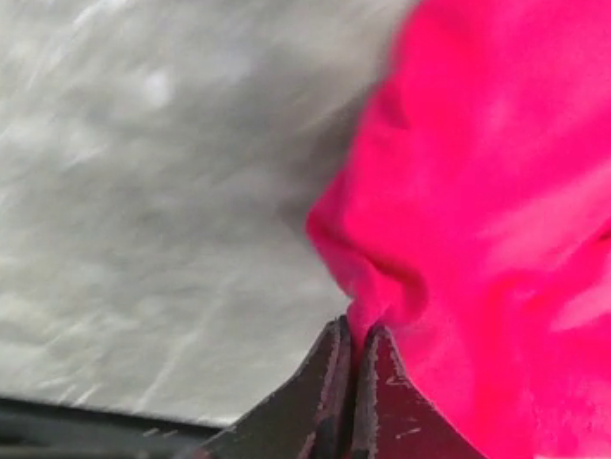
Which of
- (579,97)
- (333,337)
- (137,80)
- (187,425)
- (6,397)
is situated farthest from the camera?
(187,425)

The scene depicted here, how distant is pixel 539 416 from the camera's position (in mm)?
217

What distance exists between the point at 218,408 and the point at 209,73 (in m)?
0.117

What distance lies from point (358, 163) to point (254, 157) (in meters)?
0.026

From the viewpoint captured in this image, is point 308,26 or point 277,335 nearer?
point 308,26

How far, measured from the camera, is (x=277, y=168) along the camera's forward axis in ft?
0.577

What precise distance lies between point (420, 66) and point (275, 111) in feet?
0.121

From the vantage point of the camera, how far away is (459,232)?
191 millimetres

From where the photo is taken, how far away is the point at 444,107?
0.169 meters

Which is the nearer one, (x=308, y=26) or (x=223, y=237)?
(x=308, y=26)

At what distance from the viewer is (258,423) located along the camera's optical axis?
90 millimetres

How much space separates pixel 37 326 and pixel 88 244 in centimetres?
3.0

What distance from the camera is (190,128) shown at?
0.164 m

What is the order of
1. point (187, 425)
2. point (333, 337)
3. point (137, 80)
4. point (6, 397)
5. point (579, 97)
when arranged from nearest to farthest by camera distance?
point (333, 337) < point (137, 80) < point (579, 97) < point (6, 397) < point (187, 425)

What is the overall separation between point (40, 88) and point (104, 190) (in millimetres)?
28

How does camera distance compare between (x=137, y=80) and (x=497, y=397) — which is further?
(x=497, y=397)

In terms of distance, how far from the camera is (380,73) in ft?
0.545

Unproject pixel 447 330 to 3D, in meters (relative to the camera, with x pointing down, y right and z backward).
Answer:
(0.030, 0.043, -0.198)

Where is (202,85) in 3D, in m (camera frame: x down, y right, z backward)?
(-0.032, -0.023, -0.158)

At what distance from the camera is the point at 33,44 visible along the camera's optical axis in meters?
0.145

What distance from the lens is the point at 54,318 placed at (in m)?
0.188

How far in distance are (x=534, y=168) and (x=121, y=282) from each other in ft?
0.386

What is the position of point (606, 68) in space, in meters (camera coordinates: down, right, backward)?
(-0.044, 0.082, -0.176)
